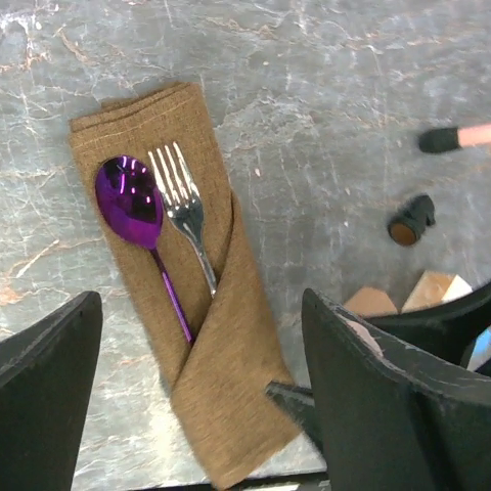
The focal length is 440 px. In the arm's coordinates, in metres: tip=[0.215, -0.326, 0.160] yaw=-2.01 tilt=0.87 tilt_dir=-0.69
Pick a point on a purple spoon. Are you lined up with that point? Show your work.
Purple spoon: pixel (127, 193)
Where the gripper would land if it went straight down: (142, 268)
Offset right in the image ≈ -0.011 m
Offset up in the image ≈ 0.044 m
Image right, in the arm's axes = (cos(yaw), sin(yaw)) = (cos(-2.01), sin(-2.01)) = (-0.425, -0.905)
Image up, in the arm's axes = (-sin(yaw), cos(yaw)) = (0.905, -0.425)
Move = offset right × image right + offset up × image up = -0.011 × (-0.425, -0.905) + 0.044 × (0.905, -0.425) = (0.044, -0.009) m
New position = tip + move = (0.215, -0.326) + (0.044, -0.009) = (0.259, -0.335) m
Length of the move = √(0.044² + (-0.009)²) = 0.045 m
Lined up (within 0.02 m)? 0.045 ≥ 0.02, so no
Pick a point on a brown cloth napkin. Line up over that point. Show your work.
Brown cloth napkin: pixel (218, 373)
Where the gripper would land if it went straight down: (142, 268)
Offset right in the image ≈ 0.048 m
Offset up in the image ≈ -0.070 m
Image right, in the arm's axes = (cos(yaw), sin(yaw)) = (cos(-2.01), sin(-2.01)) = (-0.425, -0.905)
Image up, in the arm's axes = (-sin(yaw), cos(yaw)) = (0.905, -0.425)
Move = offset right × image right + offset up × image up = 0.048 × (-0.425, -0.905) + (-0.070) × (0.905, -0.425) = (-0.084, -0.014) m
New position = tip + move = (0.215, -0.326) + (-0.084, -0.014) = (0.131, -0.340) m
Length of the move = √((-0.084)² + (-0.014)²) = 0.085 m
Lined up before the move (within 0.02 m)? 0.085 ≥ 0.02, so no
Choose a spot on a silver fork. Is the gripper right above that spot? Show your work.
Silver fork: pixel (178, 189)
Where the gripper would land if it went straight down: (142, 268)
Offset right in the image ≈ 0.023 m
Offset up in the image ≈ 0.048 m
Image right, in the arm's axes = (cos(yaw), sin(yaw)) = (cos(-2.01), sin(-2.01)) = (-0.425, -0.905)
Image up, in the arm's axes = (-sin(yaw), cos(yaw)) = (0.905, -0.425)
Move = offset right × image right + offset up × image up = 0.023 × (-0.425, -0.905) + 0.048 × (0.905, -0.425) = (0.034, -0.041) m
New position = tip + move = (0.215, -0.326) + (0.034, -0.041) = (0.249, -0.367) m
Length of the move = √(0.034² + (-0.041)²) = 0.053 m
Lined up (within 0.02 m)? 0.053 ≥ 0.02, so no
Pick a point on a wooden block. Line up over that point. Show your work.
Wooden block: pixel (371, 296)
Where the gripper would land if it went straight down: (142, 268)
Offset right in the image ≈ 0.167 m
Offset up in the image ≈ -0.026 m
Image right, in the arm's axes = (cos(yaw), sin(yaw)) = (cos(-2.01), sin(-2.01)) = (-0.425, -0.905)
Image up, in the arm's axes = (-sin(yaw), cos(yaw)) = (0.905, -0.425)
Move = offset right × image right + offset up × image up = 0.167 × (-0.425, -0.905) + (-0.026) × (0.905, -0.425) = (-0.095, -0.140) m
New position = tip + move = (0.215, -0.326) + (-0.095, -0.140) = (0.120, -0.466) m
Length of the move = √((-0.095)² + (-0.140)²) = 0.169 m
Lined up before the move (within 0.02 m)? 0.169 ≥ 0.02, so no
